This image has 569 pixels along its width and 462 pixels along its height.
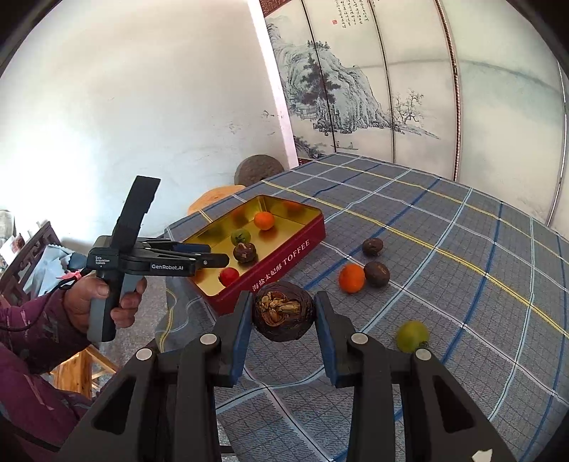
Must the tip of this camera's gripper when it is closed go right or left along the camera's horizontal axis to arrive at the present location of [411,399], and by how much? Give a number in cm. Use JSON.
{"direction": "right", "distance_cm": 4.3}

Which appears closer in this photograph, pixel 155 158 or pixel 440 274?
pixel 440 274

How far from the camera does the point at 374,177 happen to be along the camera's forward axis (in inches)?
22.02

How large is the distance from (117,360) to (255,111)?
2.097m

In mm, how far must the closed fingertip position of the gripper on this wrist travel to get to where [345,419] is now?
128

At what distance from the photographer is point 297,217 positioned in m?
0.427

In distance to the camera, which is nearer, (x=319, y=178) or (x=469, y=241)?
(x=469, y=241)

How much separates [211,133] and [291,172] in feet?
3.935

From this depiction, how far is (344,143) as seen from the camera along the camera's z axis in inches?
54.44

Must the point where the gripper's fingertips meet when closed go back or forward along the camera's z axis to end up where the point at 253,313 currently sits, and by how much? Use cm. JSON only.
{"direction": "back", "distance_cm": 1.9}

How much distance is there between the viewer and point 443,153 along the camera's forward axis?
0.716 m

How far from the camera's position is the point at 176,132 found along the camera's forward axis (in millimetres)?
1382

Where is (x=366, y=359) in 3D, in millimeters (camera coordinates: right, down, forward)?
(29, 41, 64)

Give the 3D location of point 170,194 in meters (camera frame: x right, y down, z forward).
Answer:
(-0.912, -0.378, 1.570)

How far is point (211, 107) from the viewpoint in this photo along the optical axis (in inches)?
55.89

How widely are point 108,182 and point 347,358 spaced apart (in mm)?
1864

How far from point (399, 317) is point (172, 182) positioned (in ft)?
5.761

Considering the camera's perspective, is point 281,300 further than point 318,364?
No

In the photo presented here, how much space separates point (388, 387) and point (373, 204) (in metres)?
0.445

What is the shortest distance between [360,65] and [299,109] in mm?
697

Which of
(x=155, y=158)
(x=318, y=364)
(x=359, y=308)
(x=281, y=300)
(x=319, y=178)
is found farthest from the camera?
(x=155, y=158)

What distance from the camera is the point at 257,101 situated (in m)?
1.583

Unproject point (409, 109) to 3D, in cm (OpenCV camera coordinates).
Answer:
(63.2, -66.2, 81.7)

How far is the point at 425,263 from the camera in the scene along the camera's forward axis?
0.933ft

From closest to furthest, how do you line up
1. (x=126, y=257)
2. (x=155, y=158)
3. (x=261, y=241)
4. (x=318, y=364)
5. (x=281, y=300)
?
1. (x=281, y=300)
2. (x=126, y=257)
3. (x=318, y=364)
4. (x=261, y=241)
5. (x=155, y=158)

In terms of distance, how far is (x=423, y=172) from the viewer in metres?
0.543

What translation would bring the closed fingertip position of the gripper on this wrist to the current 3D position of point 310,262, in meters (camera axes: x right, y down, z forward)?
(0.042, -0.004, 0.211)
